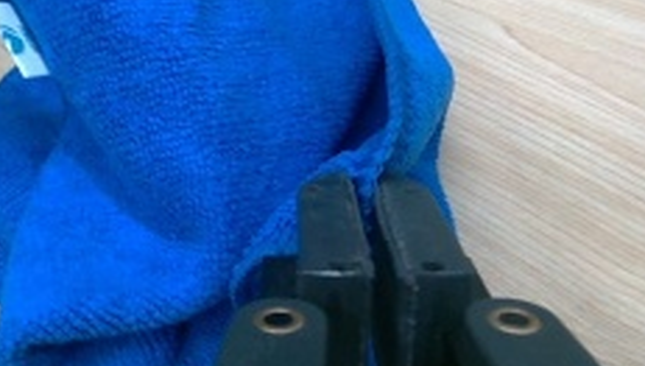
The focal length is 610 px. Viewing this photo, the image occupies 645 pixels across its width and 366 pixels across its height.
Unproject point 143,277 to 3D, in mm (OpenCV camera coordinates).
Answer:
(-38, 20, 128)

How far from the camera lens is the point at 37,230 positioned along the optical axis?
13.7cm

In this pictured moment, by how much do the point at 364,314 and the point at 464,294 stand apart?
0.041ft

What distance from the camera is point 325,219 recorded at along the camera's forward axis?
0.09 m

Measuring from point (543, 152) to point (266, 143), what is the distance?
8.8 centimetres

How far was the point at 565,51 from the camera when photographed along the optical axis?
20.7 centimetres

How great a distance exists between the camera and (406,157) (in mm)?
108

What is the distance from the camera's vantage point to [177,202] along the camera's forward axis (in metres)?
0.14

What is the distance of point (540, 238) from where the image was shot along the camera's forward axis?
0.16 metres

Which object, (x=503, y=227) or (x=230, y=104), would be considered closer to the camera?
(x=230, y=104)

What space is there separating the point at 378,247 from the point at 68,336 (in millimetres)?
63

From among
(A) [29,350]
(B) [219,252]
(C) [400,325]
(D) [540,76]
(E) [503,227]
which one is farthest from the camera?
(D) [540,76]

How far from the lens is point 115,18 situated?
5.58 inches

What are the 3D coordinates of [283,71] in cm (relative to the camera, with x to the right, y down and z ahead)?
(-0.9, -2.7, 14.5)

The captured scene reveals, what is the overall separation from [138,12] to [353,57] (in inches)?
2.07

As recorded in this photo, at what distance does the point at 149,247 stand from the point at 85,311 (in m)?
0.03

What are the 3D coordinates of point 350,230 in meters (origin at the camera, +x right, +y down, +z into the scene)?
(0.004, 0.007, 0.085)

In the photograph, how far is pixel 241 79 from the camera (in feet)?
0.47

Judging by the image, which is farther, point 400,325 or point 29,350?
point 29,350

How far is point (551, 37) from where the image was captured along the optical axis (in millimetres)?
211

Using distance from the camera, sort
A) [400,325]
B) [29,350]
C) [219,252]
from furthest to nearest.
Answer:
[219,252]
[29,350]
[400,325]

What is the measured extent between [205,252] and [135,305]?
0.075 ft

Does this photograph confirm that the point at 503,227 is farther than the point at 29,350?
Yes
